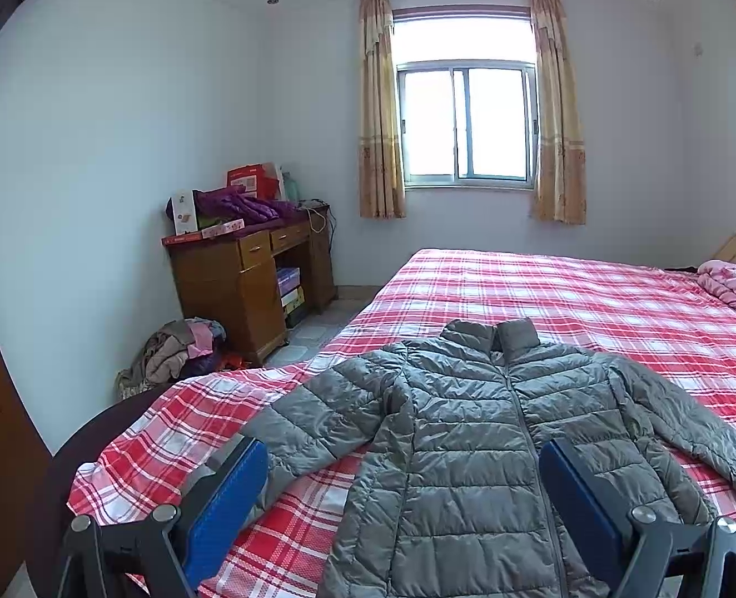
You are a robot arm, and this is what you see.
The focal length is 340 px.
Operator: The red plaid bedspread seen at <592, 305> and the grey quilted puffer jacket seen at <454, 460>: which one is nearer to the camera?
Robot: grey quilted puffer jacket
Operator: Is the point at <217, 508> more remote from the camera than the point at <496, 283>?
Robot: no
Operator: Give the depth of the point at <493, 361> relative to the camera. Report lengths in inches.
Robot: 25.0
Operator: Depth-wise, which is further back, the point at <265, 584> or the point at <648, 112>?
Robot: point at <648, 112>
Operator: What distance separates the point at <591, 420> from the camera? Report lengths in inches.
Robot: 15.9
